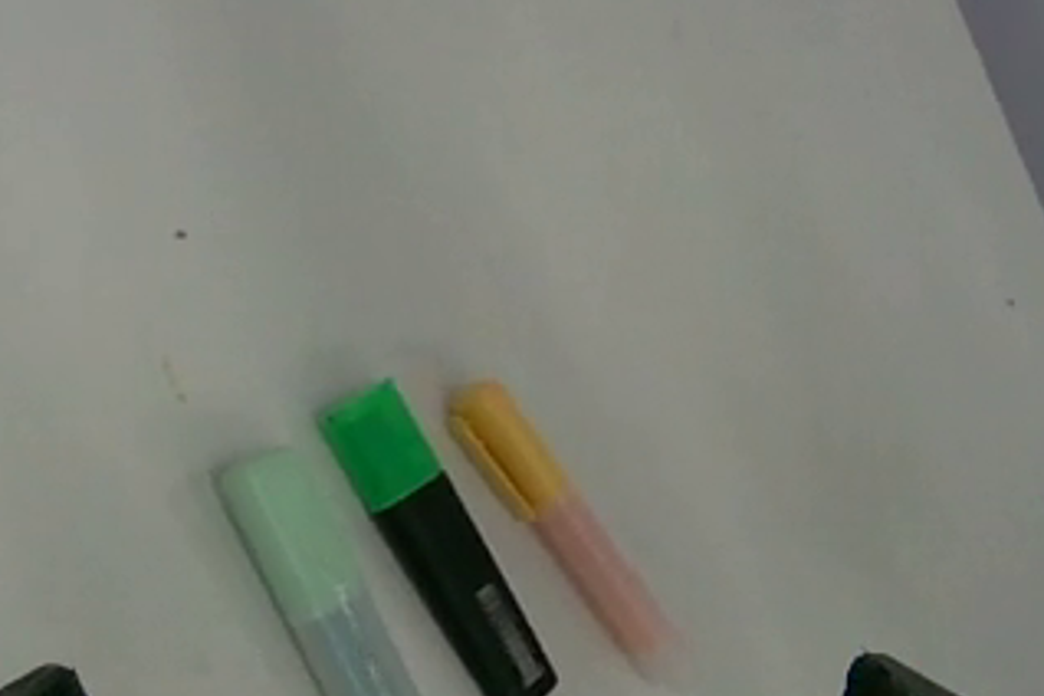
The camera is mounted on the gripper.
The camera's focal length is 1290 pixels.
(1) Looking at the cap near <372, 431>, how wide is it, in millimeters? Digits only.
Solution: 25
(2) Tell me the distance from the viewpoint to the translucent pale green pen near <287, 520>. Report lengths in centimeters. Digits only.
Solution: 35.5
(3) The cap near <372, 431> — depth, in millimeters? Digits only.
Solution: 368
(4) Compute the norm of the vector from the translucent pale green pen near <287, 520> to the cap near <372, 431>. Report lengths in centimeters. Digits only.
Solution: 3.6
